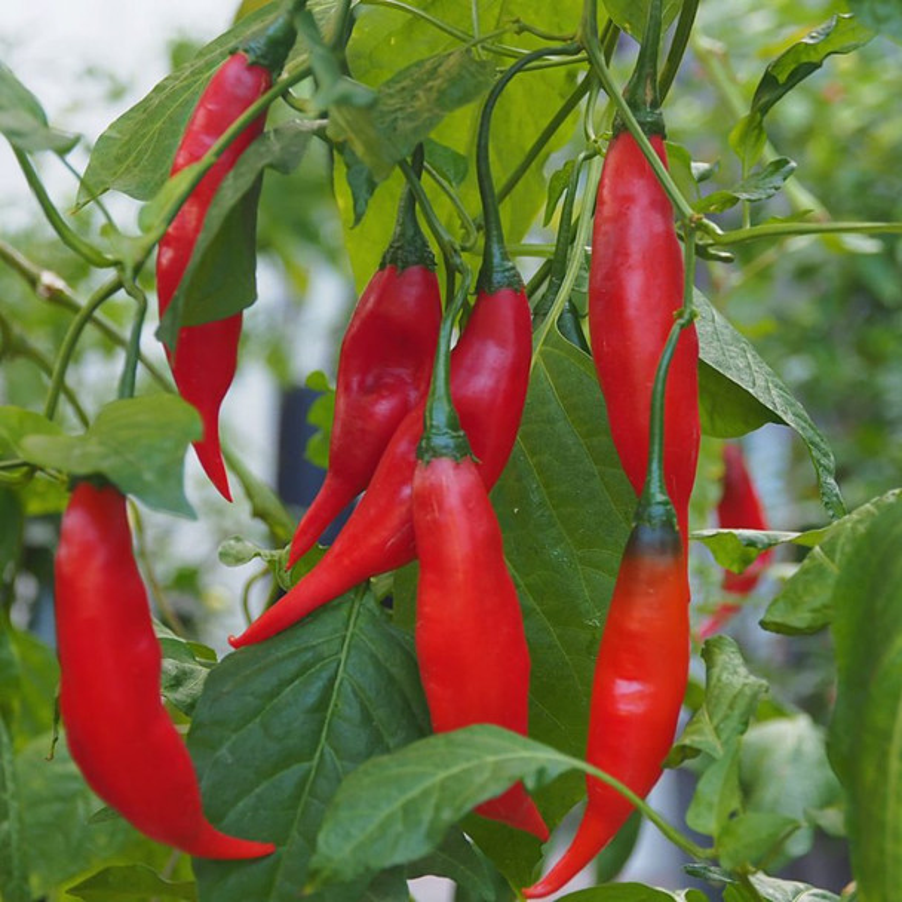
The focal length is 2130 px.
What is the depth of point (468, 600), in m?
0.462
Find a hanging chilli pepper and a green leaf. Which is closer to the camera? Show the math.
Hanging chilli pepper: at (473, 402), depth ≈ 49.9 cm
Green leaf: at (423, 798), depth ≈ 42.7 cm
Compare the depths: 42.7 < 49.9
Closer: green leaf
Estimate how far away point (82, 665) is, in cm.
44.0
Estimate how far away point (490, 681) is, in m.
0.463
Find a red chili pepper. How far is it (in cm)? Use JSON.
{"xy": [175, 247], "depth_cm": 48.4}
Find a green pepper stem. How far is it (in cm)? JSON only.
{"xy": [654, 472], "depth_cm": 47.6}
